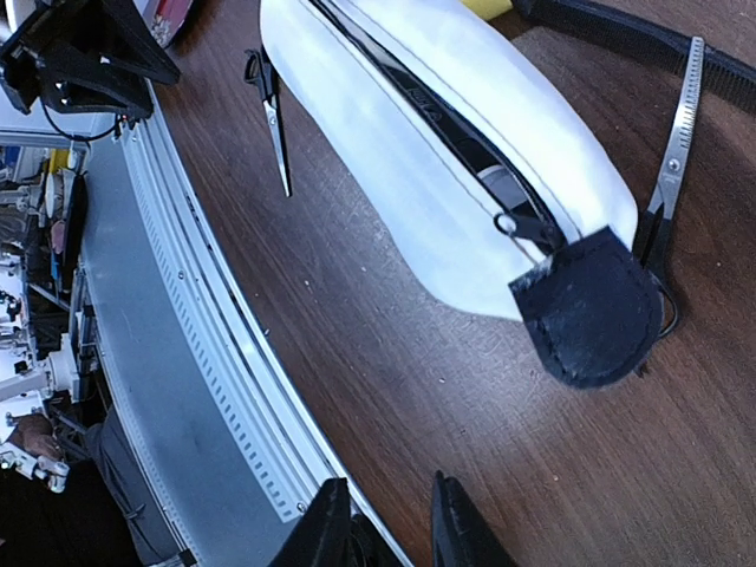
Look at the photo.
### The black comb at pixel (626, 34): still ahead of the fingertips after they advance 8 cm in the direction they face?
yes

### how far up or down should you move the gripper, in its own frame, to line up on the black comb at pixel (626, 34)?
Shift 14.1 cm up.

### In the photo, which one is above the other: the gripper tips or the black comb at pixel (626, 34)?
The black comb at pixel (626, 34) appears above the gripper tips in the photo.

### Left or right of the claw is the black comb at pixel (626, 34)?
The black comb at pixel (626, 34)? right.

